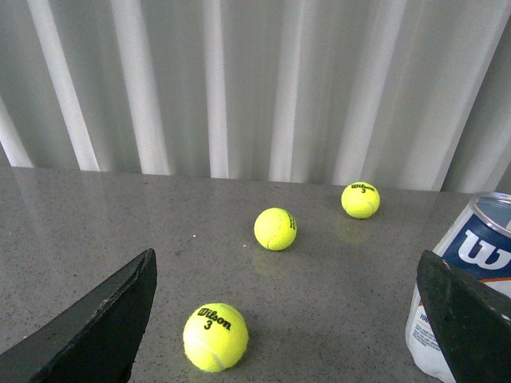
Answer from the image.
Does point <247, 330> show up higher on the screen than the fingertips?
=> no
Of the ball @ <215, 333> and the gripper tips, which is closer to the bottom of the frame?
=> the ball @ <215, 333>
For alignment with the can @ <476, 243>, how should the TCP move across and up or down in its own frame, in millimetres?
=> right: 174; down: 95
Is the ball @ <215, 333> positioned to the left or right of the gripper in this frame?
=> left
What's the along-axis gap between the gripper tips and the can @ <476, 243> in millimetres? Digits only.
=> 128
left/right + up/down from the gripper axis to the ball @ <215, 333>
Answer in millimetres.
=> left: 47; down: 203
